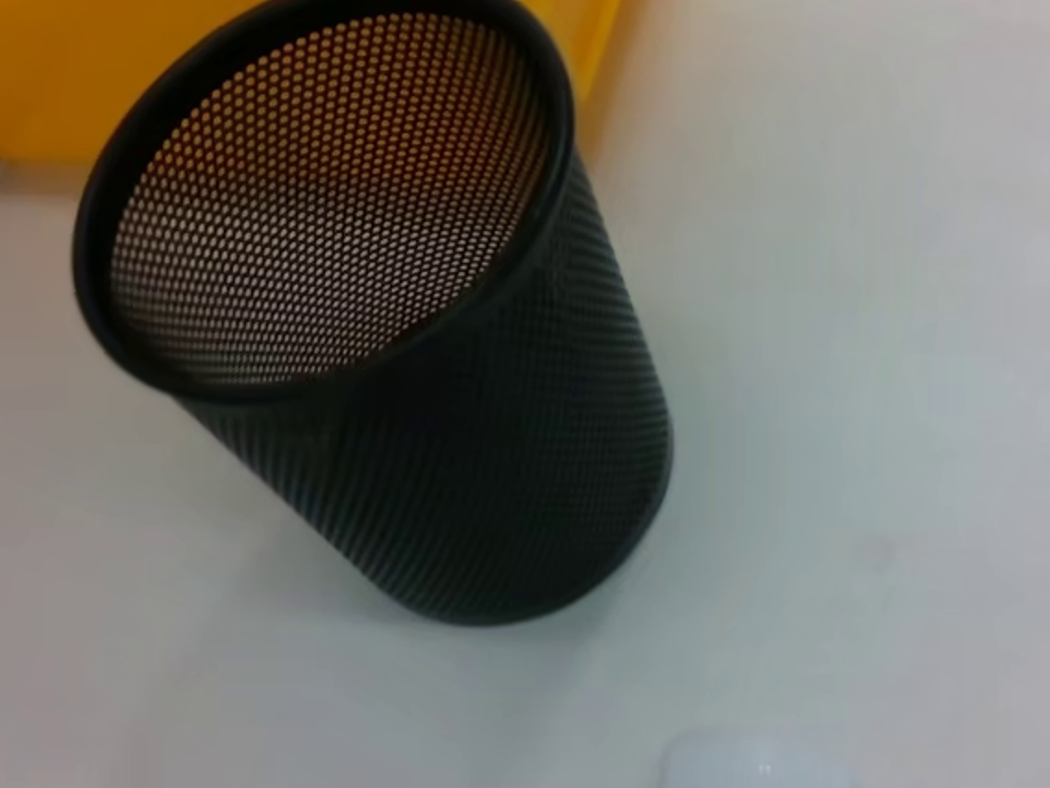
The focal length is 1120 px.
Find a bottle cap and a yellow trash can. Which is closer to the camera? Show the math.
Bottle cap: pixel (755, 787), depth ≈ 20.6 cm
Yellow trash can: pixel (71, 49), depth ≈ 29.3 cm
Compare the depths: 20.6 < 29.3
Closer to the camera: bottle cap
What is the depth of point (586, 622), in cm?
23.3
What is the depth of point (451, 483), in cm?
18.2
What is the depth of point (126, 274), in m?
0.192
